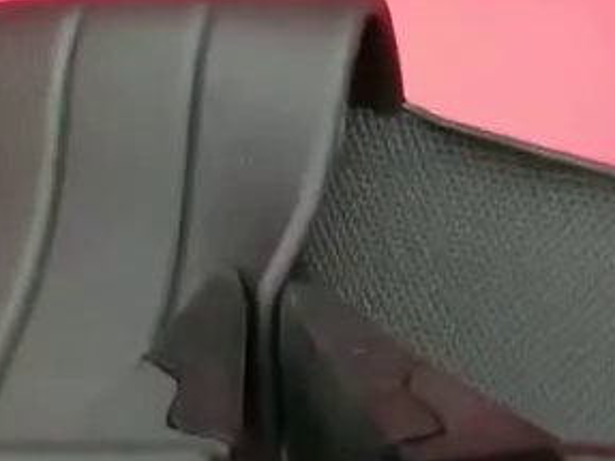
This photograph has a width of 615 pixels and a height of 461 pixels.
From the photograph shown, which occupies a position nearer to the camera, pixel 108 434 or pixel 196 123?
pixel 108 434

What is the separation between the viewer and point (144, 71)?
0.11m

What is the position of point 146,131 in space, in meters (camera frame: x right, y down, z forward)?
(-0.026, -0.016, 0.109)

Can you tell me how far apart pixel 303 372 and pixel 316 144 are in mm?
36

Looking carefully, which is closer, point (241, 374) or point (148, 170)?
point (241, 374)

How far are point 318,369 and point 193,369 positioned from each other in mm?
15

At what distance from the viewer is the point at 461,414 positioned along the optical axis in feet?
0.22

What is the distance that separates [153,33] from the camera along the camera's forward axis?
0.364ft

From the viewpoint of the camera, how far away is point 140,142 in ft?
0.36

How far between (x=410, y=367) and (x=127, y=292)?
51 millimetres

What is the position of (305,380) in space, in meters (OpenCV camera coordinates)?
(-0.001, 0.018, 0.084)

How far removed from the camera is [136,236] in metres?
0.11

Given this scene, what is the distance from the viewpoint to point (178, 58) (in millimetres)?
109

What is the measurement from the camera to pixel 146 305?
0.353ft

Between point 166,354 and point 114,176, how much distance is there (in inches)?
1.80

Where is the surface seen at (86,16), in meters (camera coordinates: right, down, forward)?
(-0.039, -0.038, 0.115)

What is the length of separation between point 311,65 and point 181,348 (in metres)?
0.05

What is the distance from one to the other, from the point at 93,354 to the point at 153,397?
4.7cm

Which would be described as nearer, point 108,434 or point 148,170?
point 108,434

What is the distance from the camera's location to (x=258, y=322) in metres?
0.10

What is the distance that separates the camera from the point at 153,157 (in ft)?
0.36
